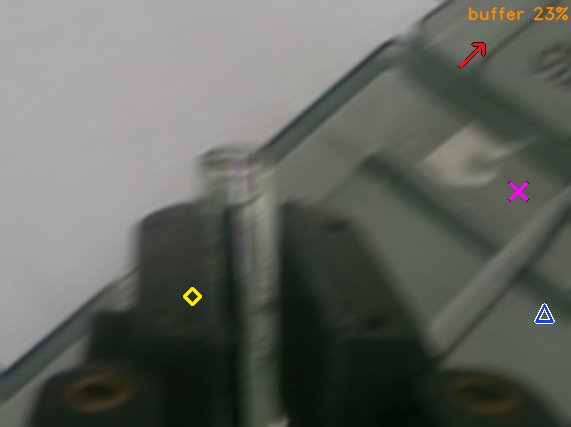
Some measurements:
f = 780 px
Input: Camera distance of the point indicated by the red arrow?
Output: ~0.22 m
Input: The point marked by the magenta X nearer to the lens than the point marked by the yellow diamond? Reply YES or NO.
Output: NO
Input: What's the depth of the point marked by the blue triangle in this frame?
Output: ~0.19 m
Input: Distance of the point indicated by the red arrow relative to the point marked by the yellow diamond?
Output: ~0.16 m
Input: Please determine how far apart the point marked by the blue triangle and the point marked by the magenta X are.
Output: ~0.03 m
